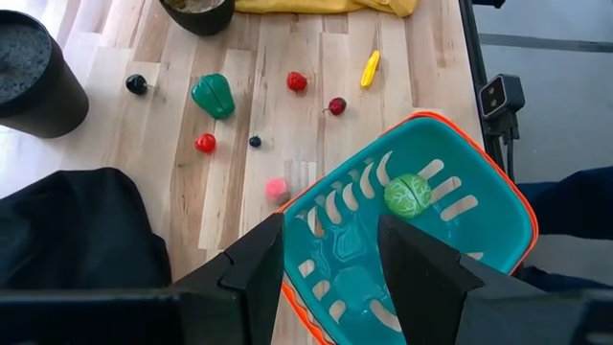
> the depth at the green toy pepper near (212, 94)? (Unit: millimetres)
about 373 mm
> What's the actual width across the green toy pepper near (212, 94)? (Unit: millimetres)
about 52 mm
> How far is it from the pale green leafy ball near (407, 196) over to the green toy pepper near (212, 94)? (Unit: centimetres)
about 26.1 cm
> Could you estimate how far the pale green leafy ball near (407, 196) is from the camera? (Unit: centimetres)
about 35.8 cm
